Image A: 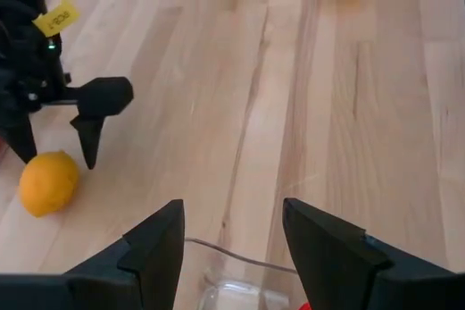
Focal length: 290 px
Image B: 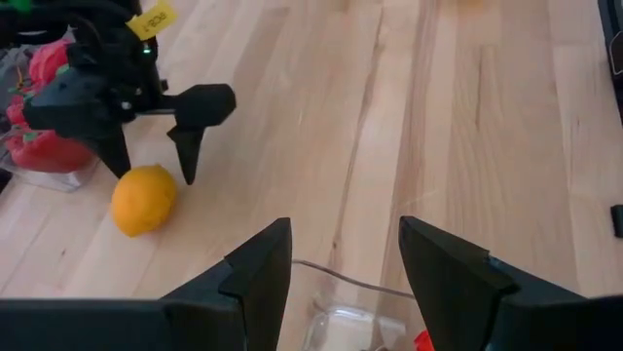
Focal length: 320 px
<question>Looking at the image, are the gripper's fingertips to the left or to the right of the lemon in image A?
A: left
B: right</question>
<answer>B</answer>
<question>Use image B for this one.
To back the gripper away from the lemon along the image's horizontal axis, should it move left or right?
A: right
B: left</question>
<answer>A</answer>
